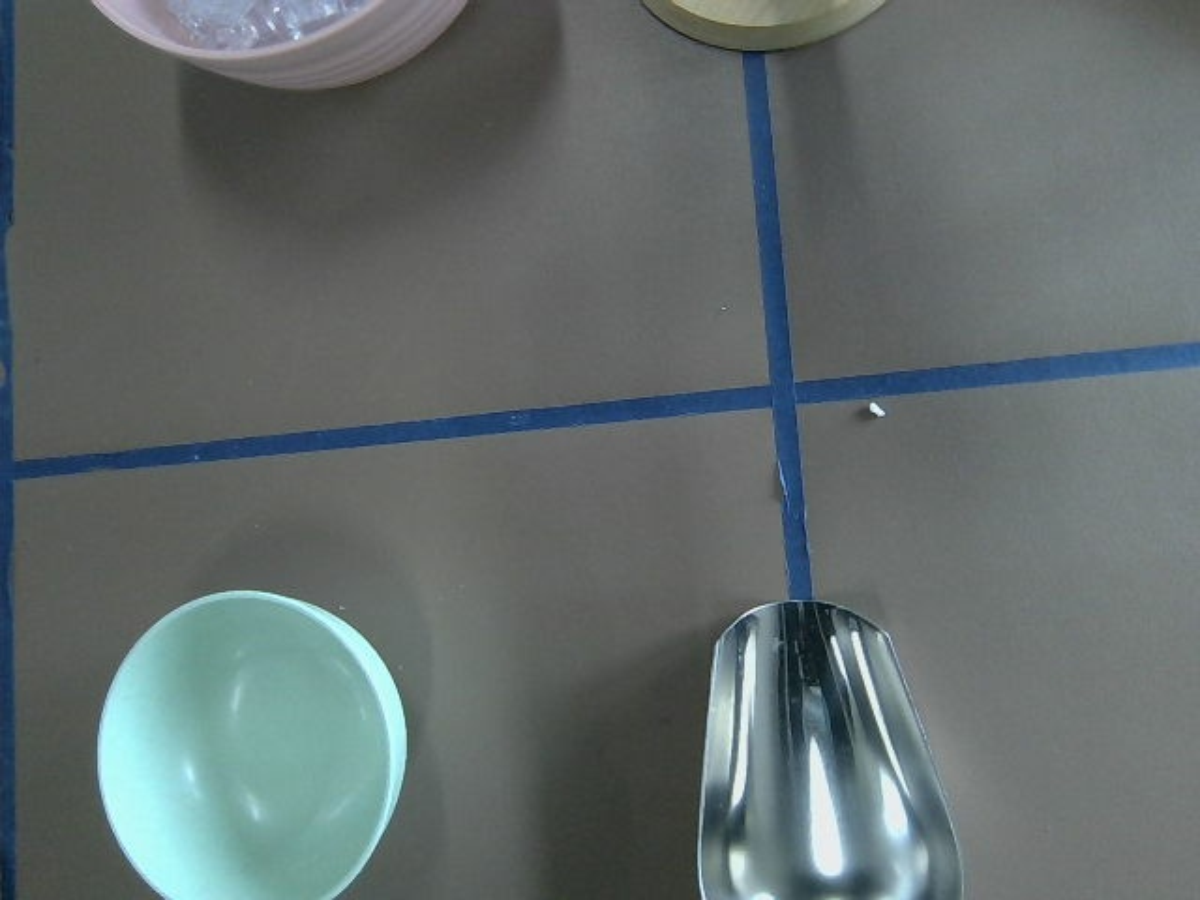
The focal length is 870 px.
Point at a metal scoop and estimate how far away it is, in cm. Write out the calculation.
Position in the image: (822, 805)
Opposite edges: (705, 750), (929, 750)
Size in the image = 929 - 705 = 224 px
True size ~ 8.8 cm
Depth = focal length * true size / size in the image = 870 * 8.8 / 224 = 34.2 cm
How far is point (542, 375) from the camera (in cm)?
40.3
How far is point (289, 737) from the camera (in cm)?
40.5
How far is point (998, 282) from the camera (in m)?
0.368
